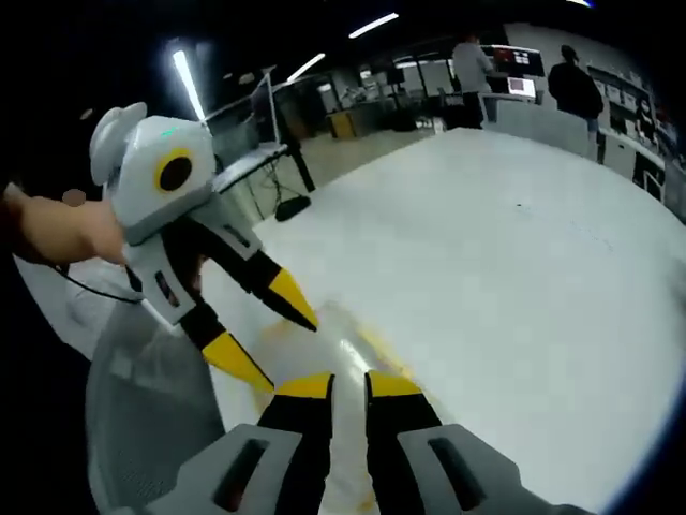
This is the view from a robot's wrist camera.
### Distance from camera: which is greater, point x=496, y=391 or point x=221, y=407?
point x=221, y=407

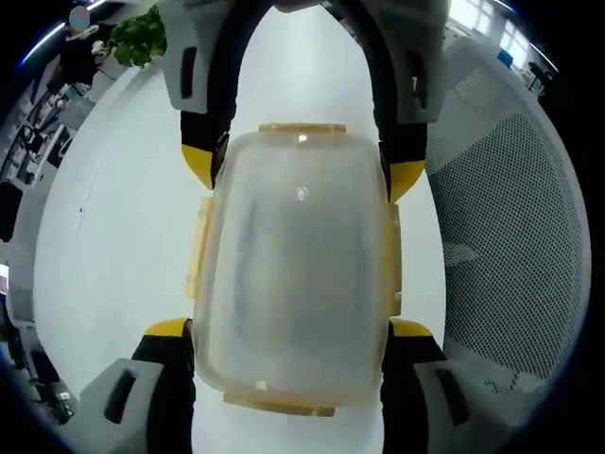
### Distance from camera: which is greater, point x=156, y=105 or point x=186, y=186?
point x=156, y=105

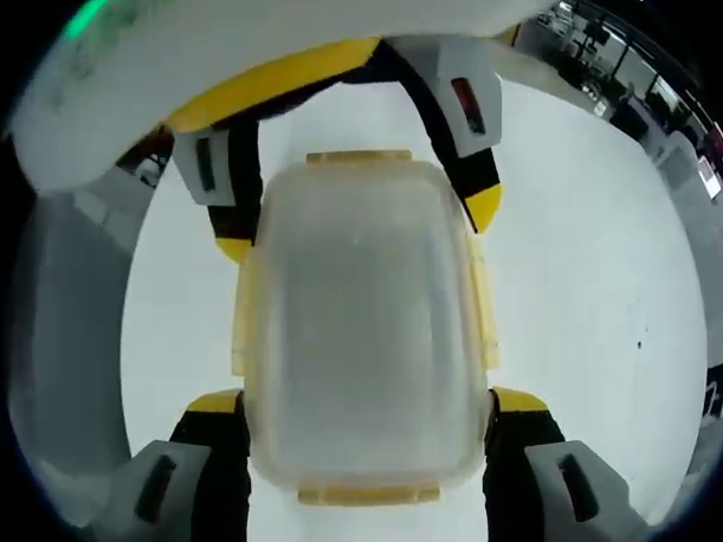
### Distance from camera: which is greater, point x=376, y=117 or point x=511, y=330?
point x=376, y=117

